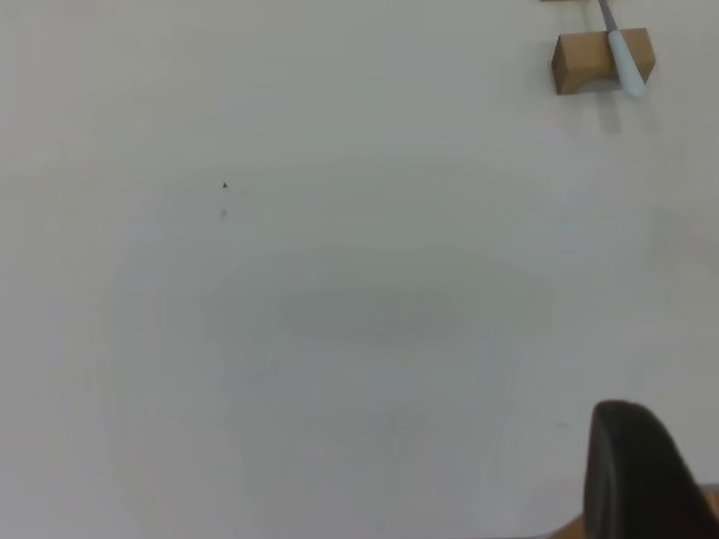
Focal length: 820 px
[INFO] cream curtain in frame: nope
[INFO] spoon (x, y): column 616, row 36
